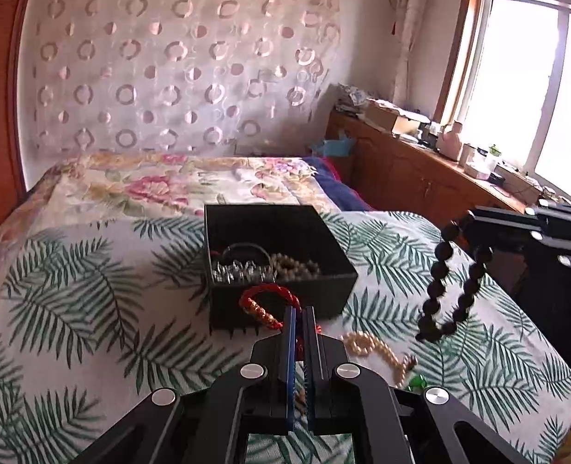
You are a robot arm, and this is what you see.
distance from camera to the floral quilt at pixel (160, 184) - 1.073 m
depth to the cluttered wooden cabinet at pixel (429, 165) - 1.402 m
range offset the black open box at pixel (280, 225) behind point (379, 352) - 0.091 m
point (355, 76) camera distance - 2.076 m
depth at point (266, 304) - 0.221 m
